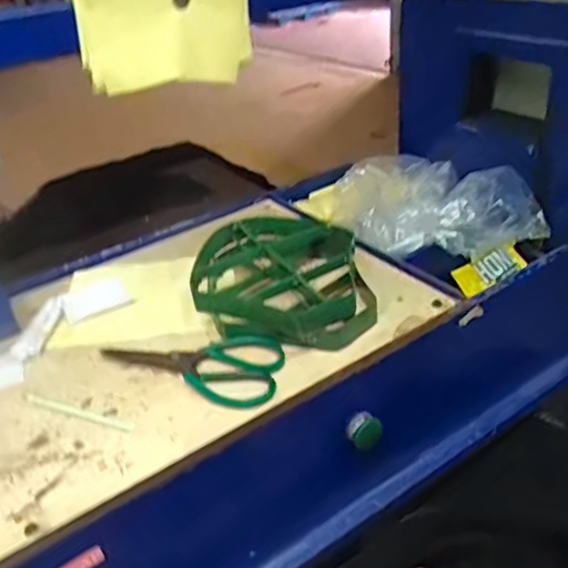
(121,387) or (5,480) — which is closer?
(5,480)

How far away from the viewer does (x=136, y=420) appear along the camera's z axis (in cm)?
61.1

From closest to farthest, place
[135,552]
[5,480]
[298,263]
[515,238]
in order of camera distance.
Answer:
[5,480] → [135,552] → [298,263] → [515,238]

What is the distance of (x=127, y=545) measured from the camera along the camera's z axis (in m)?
0.616

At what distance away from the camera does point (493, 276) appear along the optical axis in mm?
935

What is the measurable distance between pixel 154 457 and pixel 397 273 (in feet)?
1.296

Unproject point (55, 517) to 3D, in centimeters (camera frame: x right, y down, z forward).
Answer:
(-19.5, 19.9, 51.3)

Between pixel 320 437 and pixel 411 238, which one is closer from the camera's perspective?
pixel 320 437

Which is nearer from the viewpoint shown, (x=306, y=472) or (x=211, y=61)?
(x=306, y=472)

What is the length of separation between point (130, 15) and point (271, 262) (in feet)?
1.158

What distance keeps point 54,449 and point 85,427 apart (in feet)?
0.116

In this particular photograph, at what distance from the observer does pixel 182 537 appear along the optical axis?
2.092 ft

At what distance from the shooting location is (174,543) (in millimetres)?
633

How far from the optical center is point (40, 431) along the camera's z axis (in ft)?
1.989

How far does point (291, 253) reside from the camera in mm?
831

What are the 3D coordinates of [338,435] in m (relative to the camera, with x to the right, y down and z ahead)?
(0.061, 0.171, 0.679)

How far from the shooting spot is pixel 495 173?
93.1cm

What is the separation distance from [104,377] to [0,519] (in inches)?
7.32

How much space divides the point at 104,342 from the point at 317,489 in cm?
30.5

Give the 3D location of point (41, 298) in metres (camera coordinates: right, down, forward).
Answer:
(-0.329, 0.019, 0.817)

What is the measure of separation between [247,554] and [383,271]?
38.8 centimetres

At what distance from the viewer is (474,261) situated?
0.929 m

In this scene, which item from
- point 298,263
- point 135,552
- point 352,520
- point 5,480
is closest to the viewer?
point 5,480
